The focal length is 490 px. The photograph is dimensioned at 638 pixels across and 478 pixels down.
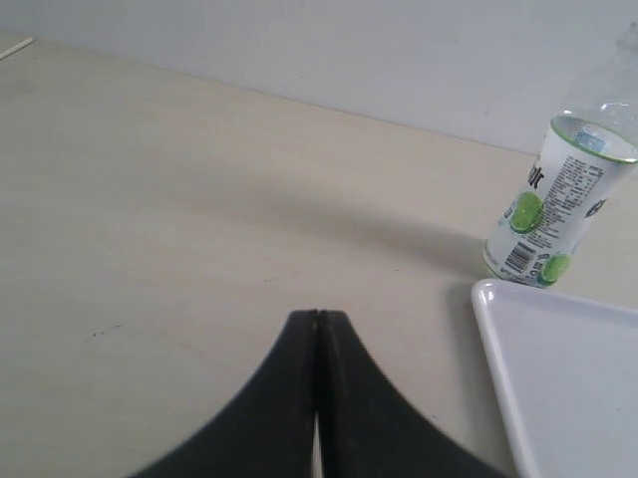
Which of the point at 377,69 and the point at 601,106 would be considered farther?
the point at 377,69

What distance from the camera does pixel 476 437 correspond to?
0.997 feet

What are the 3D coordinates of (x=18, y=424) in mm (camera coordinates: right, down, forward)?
(-150, 105, 249)

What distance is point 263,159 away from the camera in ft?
1.685

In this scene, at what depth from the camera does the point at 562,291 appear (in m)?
0.447

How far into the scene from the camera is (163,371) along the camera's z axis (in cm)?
29.0

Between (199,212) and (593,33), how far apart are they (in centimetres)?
50.4

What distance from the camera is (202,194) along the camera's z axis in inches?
17.28

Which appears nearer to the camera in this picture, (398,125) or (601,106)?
(601,106)

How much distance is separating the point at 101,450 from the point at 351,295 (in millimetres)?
196

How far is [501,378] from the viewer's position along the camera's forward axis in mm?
336

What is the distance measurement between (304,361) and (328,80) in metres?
0.587

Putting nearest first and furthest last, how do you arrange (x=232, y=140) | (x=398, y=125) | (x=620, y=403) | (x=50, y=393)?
(x=50, y=393), (x=620, y=403), (x=232, y=140), (x=398, y=125)

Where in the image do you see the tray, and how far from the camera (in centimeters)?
(557, 378), 35.7 centimeters

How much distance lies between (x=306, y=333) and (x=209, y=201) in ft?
1.146

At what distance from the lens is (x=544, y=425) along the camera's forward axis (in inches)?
12.64

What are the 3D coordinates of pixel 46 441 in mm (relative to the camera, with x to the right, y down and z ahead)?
(-134, 112, 245)

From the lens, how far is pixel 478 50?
60.4 centimetres
